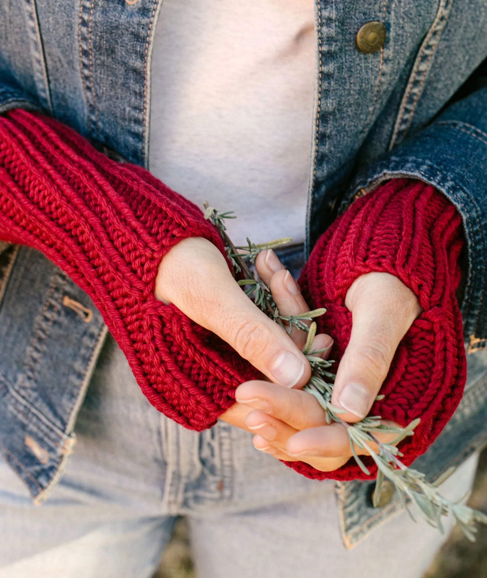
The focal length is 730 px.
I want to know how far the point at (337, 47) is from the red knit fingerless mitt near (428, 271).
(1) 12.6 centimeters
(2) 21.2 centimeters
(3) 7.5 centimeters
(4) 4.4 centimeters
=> (1)
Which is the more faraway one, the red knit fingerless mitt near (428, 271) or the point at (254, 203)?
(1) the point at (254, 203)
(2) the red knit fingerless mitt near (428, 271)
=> (1)
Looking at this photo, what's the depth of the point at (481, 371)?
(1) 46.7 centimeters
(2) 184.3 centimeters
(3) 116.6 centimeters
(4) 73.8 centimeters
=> (1)
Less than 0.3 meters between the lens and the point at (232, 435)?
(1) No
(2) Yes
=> (1)
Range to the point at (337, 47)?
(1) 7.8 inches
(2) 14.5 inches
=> (2)
